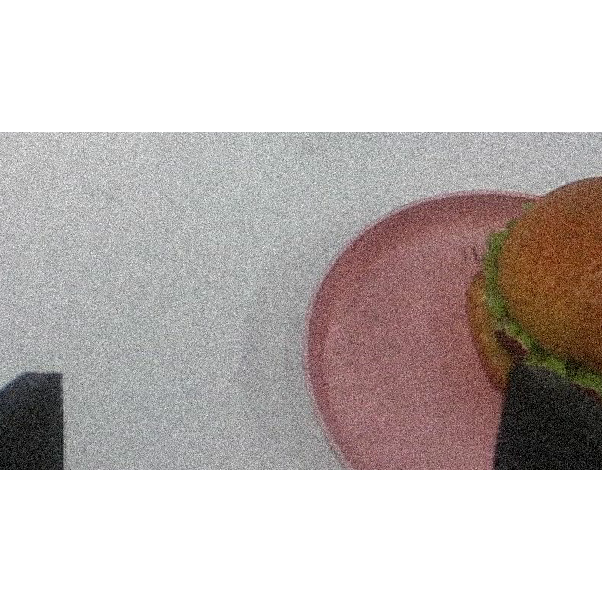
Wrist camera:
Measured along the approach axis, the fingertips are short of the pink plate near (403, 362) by 25 cm.
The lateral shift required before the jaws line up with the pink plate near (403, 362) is 7 cm to the right.
